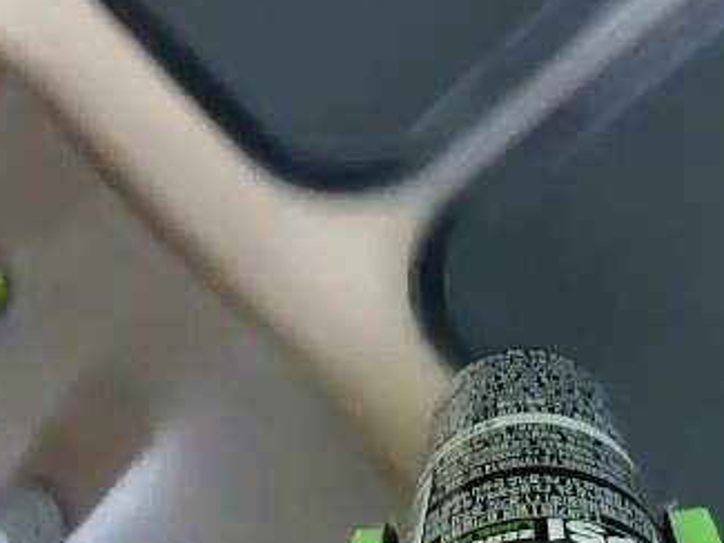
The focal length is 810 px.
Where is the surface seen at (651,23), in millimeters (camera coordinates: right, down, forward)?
(116, -104, 307)

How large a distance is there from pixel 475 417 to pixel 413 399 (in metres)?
0.22

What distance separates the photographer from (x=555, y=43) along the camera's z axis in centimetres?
31.8

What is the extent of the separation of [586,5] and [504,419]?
22.2cm

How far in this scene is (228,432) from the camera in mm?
397

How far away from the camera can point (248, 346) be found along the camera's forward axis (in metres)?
0.38

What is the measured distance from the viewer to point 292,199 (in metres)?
0.36

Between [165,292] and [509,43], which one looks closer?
[509,43]

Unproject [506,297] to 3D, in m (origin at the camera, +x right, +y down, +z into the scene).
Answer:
(0.063, 0.011, 0.350)

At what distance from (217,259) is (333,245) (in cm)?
5.7

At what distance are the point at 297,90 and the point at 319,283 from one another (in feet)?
0.29

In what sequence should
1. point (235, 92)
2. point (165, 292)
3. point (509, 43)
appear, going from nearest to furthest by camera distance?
point (509, 43) → point (235, 92) → point (165, 292)

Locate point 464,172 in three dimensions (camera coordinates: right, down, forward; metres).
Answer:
(0.043, -0.042, 0.340)

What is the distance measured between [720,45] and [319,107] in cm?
17.2

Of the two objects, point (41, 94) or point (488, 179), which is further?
point (41, 94)

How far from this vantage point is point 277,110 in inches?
13.79

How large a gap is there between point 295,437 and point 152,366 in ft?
0.26

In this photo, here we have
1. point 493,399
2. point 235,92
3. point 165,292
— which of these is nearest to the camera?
point 493,399

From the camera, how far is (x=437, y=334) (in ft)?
1.18

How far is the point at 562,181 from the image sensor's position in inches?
13.05

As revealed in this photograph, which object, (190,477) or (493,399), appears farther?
(190,477)

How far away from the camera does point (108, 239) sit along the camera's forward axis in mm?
382

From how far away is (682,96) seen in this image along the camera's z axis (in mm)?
312
